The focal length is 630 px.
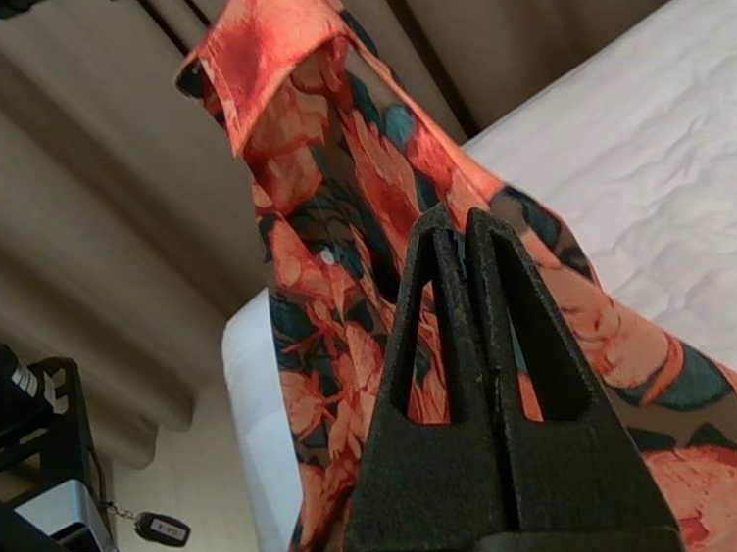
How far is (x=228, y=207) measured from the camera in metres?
1.506

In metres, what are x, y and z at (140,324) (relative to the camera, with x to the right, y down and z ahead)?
(-0.568, 0.121, 1.621)

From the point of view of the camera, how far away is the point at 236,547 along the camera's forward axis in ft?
5.240

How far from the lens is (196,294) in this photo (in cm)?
161.8

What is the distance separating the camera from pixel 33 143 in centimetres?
129.0

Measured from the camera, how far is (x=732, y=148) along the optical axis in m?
0.747

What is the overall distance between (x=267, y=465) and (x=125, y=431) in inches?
45.18

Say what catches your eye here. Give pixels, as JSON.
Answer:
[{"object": "shirt", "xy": [333, 192]}]

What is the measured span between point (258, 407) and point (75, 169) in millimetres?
758

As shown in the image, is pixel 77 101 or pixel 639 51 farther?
pixel 77 101

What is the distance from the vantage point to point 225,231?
1547 millimetres

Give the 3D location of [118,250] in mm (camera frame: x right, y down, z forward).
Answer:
(-569, -60, 1473)

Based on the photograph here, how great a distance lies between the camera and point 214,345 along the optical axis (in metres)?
1.743

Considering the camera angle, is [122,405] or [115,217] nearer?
[115,217]

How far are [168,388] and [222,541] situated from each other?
0.448 meters

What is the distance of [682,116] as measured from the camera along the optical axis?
81.4cm

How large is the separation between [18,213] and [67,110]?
0.248m

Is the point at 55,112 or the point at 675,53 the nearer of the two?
the point at 675,53
